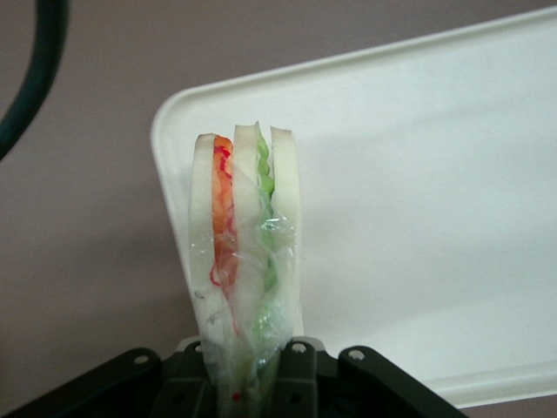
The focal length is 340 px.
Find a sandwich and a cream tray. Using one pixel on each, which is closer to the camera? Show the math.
Sandwich: pixel (244, 261), depth: about 12.2 cm
Cream tray: pixel (418, 173), depth: about 23.7 cm
Depths: 12.2 < 23.7
Answer: sandwich
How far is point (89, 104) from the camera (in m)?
0.24
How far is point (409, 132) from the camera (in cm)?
23.3
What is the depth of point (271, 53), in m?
0.23
